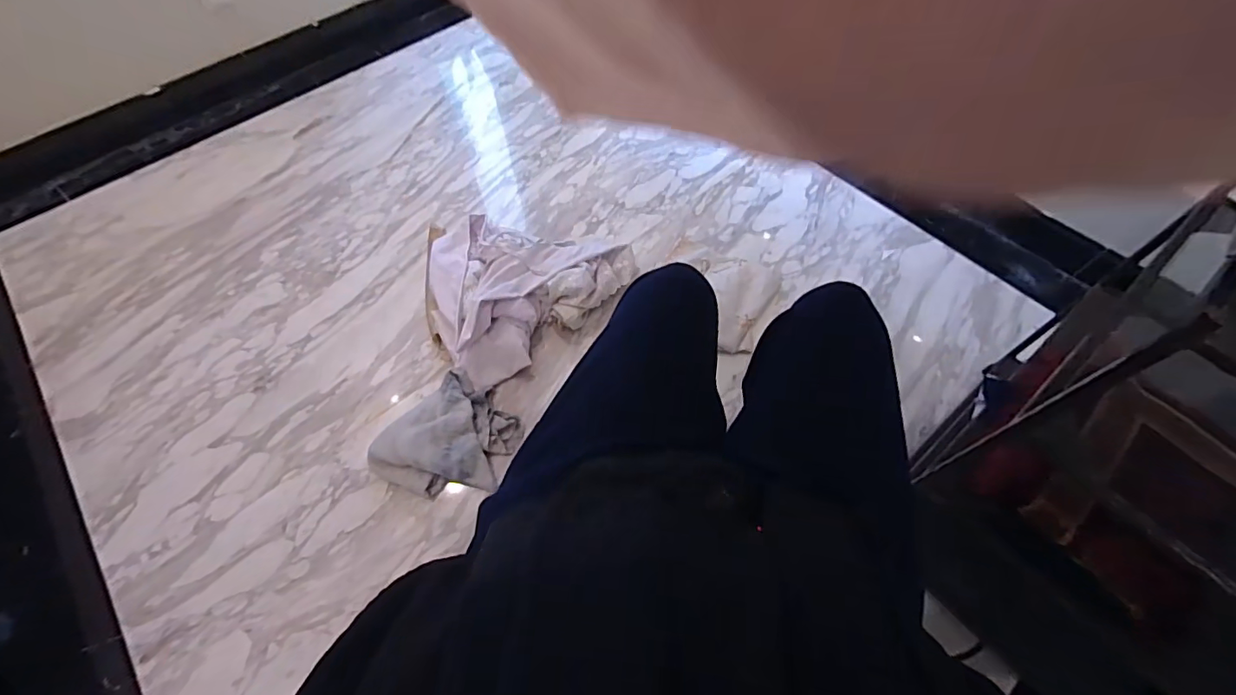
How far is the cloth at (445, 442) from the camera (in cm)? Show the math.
Endpoints: (462, 378), (387, 482)
Real size ≈ 28.6 cm
Apparent size = √((462 − 387)² + (482 − 378)²) = 128 px
Focal length ≈ 520 px
Distance = focal length × real size / apparent size = 520 × 28.6 / 128 = 116.2 cm
